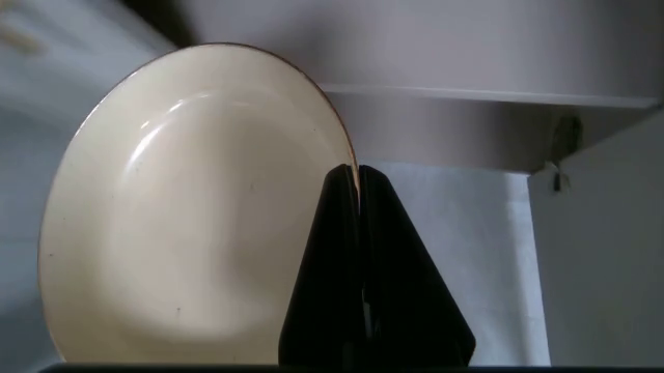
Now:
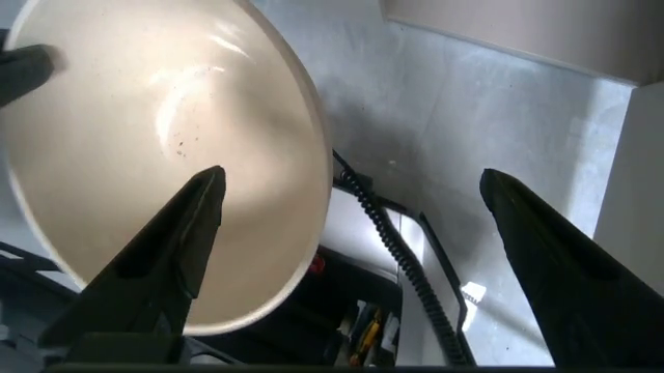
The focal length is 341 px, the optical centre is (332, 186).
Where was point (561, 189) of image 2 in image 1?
[510, 275]
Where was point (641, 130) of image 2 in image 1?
[542, 214]
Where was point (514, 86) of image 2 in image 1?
[437, 187]
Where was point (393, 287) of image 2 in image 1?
out of view
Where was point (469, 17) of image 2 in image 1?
[376, 141]
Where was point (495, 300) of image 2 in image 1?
out of view
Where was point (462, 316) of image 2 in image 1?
out of view
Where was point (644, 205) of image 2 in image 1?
[564, 287]
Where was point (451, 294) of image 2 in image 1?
out of view
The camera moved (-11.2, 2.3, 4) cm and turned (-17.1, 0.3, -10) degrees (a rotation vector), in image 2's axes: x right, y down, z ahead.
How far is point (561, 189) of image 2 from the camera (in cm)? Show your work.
Same point in image 1: (510, 275)
Lens distortion: small
Corrected for the turn = (510, 275) rotated by (17.1, -0.3, 10) degrees = (491, 199)
Parallax in x = 491 − 561 = -70 px
Pixels from centre = 491 − 332 = 159 px
Depth = (focal length × move right − pixels from centre × move ahead) / parallax = (341 × (-11.2) − 159 × 4) / (-70) = (-3819.2 − 636) / (-70) = -4455.2 / (-70) = 63.6 cm
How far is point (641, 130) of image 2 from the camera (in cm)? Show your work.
Same point in image 1: (542, 214)
Lens distortion: small
Corrected for the turn = (542, 214) rotated by (17.1, -0.3, 10) degrees = (541, 148)
Parallax in x = 541 − 641 = -100 px
Pixels from centre = 541 − 332 = 209 px
Depth = (focal length × move right − pixels from centre × move ahead) / parallax = (341 × (-11.2) − 209 × 4) / (-100) = (-3819.2 − 836) / (-100) = -4655.2 / (-100) = 46.6 cm
